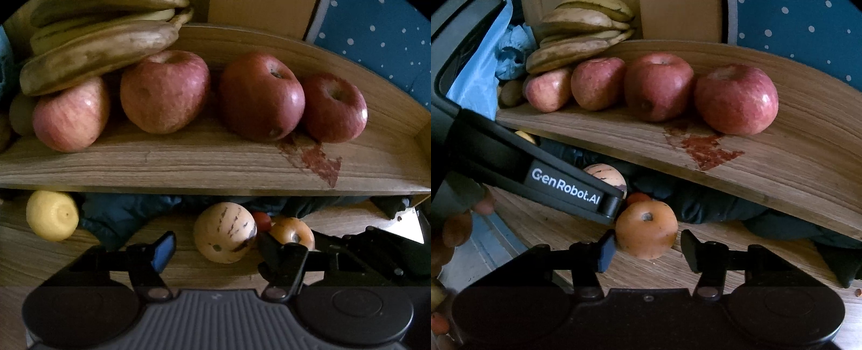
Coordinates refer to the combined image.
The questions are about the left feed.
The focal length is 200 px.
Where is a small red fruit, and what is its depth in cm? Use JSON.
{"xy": [262, 220], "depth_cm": 18.0}
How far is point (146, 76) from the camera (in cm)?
10.5
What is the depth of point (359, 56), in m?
0.143
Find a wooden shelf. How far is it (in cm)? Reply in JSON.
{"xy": [188, 164], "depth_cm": 14.2}
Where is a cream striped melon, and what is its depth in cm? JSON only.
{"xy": [225, 232], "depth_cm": 14.3}
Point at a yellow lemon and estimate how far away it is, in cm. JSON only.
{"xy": [52, 215], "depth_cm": 12.8}
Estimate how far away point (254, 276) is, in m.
0.173
